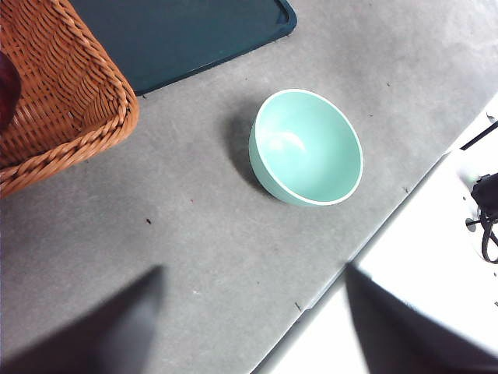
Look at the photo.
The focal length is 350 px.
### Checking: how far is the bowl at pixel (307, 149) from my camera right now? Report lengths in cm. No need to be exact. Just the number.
40

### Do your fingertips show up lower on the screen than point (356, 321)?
no

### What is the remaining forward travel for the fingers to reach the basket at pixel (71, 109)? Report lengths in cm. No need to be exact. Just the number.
19

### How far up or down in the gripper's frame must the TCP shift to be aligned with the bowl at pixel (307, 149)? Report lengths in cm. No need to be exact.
3 down

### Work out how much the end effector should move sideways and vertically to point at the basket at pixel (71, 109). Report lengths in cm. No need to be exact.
15 left, then 3 up

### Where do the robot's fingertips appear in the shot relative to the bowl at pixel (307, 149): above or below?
below

